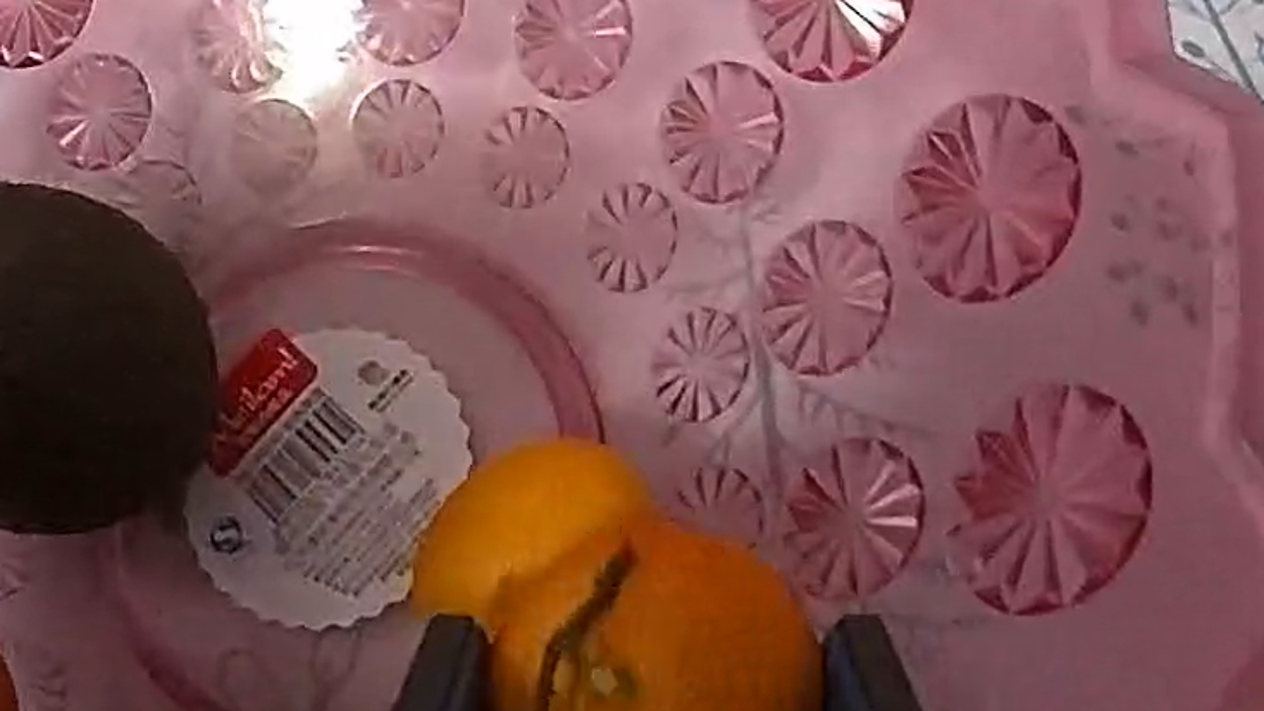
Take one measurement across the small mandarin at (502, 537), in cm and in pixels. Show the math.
Real size ≈ 3.4 cm
Endpoints: (415, 607), (612, 450)
Size in pixels = √((612 - 415)² + (607 - 450)²) = 252 px
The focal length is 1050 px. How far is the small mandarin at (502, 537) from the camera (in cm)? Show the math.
Distance = focal length · real size / size in pixels = 1050 · 3.4 / 252 = 14.2 cm
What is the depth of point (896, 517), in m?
0.14
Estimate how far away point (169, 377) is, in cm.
14.4
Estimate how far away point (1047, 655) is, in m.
0.11
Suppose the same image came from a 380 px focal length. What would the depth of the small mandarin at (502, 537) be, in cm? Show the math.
Distance = focal length · real size / size in pixels = 380 · 3.4 / 252 = 5.1 cm
